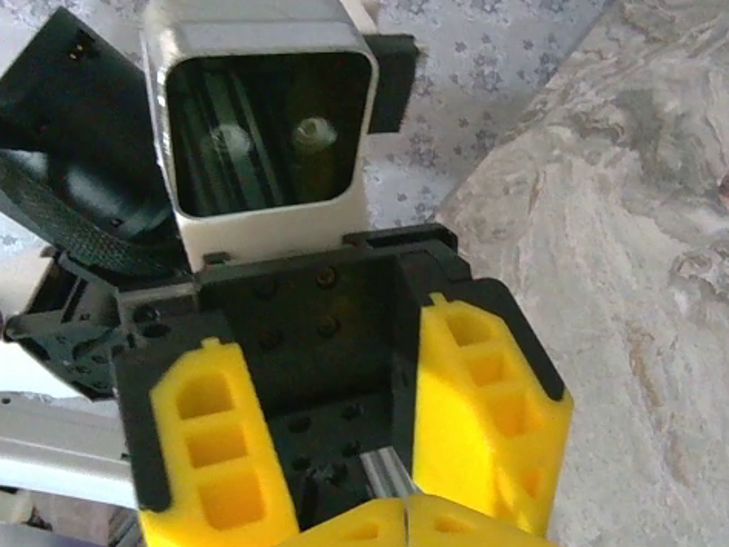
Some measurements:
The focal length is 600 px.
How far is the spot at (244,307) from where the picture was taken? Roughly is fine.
15 centimetres.

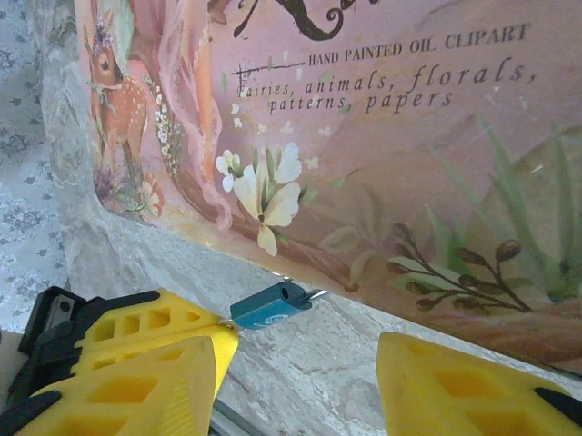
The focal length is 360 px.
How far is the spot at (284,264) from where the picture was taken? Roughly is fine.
10 centimetres.

